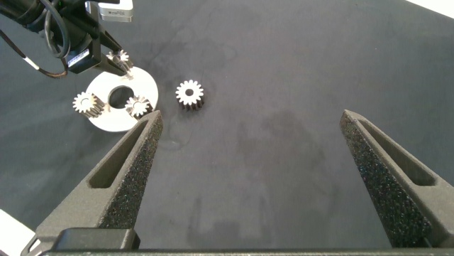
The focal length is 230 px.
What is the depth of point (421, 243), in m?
0.070
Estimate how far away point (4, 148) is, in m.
0.407
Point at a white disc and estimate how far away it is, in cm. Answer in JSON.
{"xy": [114, 121], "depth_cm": 41.7}
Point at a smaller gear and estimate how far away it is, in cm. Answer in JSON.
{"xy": [139, 107], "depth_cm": 40.1}
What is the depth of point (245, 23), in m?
0.508
